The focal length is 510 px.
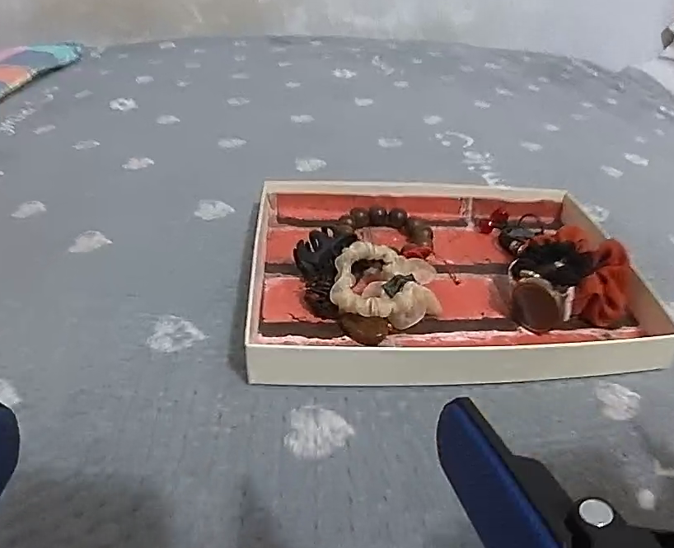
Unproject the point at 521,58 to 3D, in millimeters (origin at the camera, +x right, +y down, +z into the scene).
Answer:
(583, -624, 1368)

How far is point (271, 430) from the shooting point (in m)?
0.287

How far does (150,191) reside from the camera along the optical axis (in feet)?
1.757

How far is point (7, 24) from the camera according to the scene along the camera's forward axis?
125.7 centimetres

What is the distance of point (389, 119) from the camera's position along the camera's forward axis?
0.797 metres

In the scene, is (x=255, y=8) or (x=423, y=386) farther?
(x=255, y=8)

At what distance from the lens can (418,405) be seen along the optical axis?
1.026 feet

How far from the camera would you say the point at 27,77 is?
0.959 metres

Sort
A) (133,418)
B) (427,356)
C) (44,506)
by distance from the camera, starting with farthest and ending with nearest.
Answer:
(427,356) > (133,418) > (44,506)

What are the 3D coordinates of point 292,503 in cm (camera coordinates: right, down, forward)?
(-1.9, 11.9, 24.6)

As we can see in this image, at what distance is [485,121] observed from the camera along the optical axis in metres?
0.814

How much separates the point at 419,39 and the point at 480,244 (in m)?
1.238

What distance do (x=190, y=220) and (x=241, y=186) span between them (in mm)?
93

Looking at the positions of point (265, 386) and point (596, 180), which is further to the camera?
point (596, 180)

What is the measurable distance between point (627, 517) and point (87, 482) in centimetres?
30.7

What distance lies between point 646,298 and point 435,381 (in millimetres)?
218

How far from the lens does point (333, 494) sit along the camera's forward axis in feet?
0.830

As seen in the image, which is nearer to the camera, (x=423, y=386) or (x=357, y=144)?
(x=423, y=386)

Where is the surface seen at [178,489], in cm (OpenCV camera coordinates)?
(-7.9, 11.5, 24.3)

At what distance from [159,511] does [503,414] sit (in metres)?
0.212

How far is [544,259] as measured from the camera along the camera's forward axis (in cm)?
39.1

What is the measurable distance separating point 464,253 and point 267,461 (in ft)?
0.917

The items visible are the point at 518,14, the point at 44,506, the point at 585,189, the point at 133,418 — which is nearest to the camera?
the point at 44,506
